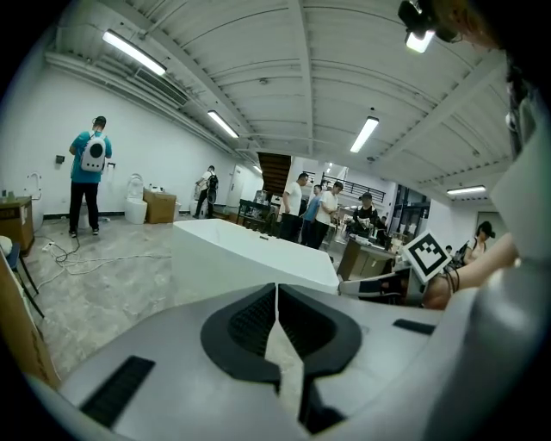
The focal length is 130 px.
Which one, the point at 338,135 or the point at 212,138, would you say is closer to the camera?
the point at 338,135

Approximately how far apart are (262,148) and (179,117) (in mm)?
2668

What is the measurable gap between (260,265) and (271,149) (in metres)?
4.251

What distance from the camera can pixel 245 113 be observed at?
100.50 inches

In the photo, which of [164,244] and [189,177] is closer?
[164,244]

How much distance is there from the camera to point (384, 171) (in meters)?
3.214

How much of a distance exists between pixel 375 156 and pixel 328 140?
4.444 feet

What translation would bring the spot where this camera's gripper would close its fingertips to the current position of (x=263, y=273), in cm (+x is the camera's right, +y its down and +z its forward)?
(-8.8, 28.4, 69.1)

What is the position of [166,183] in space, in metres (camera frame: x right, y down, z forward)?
(-2.927, -1.027, 2.829)

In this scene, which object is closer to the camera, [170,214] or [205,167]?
[170,214]

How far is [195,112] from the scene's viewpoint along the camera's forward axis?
2.519 meters

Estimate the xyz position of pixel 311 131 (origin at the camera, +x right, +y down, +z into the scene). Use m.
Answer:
(0.795, -2.001, 2.508)

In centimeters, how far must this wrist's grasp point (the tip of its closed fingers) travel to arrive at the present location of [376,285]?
16.2

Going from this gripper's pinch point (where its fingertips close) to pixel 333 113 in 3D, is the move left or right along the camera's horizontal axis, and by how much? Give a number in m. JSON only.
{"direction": "right", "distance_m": 1.101}

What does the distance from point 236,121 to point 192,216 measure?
120.33 inches

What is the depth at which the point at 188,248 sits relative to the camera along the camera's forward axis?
970mm

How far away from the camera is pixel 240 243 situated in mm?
1522

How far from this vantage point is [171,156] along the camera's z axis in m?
2.739

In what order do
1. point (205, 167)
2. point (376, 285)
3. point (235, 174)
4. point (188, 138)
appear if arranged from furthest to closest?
point (235, 174), point (205, 167), point (188, 138), point (376, 285)

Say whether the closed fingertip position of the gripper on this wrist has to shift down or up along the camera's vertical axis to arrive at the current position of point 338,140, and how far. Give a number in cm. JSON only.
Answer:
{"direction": "up", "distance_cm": 211.3}

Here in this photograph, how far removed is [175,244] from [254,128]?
11.969 ft

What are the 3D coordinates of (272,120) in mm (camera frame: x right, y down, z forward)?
(-73, -2468, 2710)

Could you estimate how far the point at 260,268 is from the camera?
80.3cm

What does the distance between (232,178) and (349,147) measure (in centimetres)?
464.3

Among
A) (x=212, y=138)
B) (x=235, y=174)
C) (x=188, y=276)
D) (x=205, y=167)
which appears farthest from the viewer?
(x=235, y=174)

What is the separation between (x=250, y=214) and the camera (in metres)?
4.564

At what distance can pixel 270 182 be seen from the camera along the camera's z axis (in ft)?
18.426
